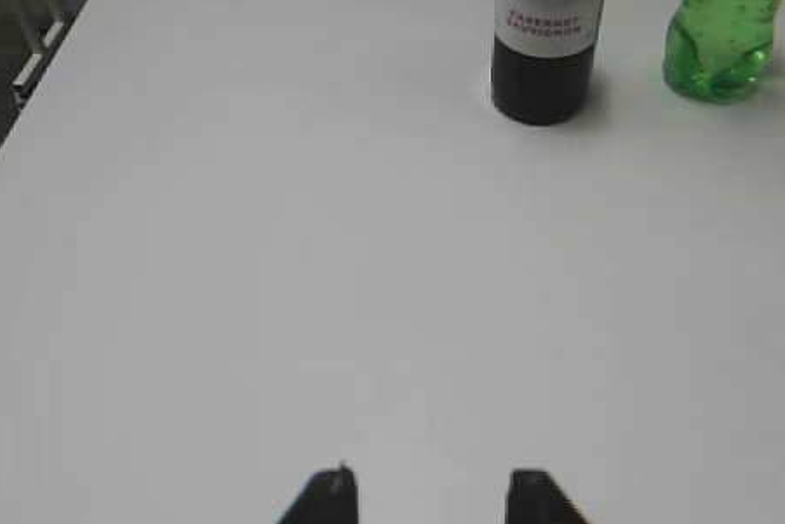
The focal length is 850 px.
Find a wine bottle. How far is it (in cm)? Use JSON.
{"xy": [550, 20], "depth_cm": 49.7}
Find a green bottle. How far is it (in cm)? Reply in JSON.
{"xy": [728, 11], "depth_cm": 52.0}
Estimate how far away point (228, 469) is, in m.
0.395
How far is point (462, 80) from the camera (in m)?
0.581
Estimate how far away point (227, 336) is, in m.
0.445
